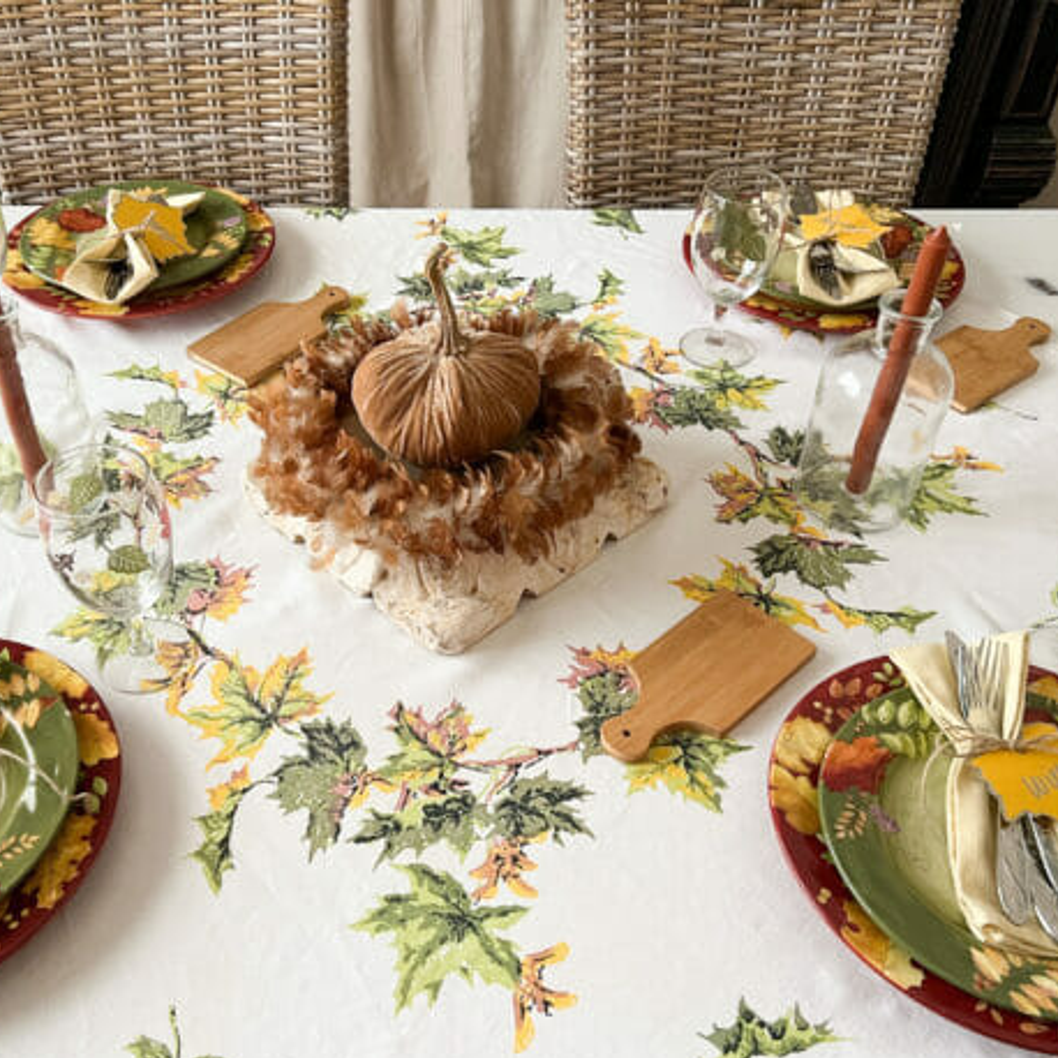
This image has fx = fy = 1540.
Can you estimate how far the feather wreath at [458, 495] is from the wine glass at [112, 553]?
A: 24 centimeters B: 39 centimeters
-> A
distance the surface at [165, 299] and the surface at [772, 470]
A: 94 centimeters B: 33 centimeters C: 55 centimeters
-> C
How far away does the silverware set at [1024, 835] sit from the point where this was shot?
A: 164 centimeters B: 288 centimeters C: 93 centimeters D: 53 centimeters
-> C
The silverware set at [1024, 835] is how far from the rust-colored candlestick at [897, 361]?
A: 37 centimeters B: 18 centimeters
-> A
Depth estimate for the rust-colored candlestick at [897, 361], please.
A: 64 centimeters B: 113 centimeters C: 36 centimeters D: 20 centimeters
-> B
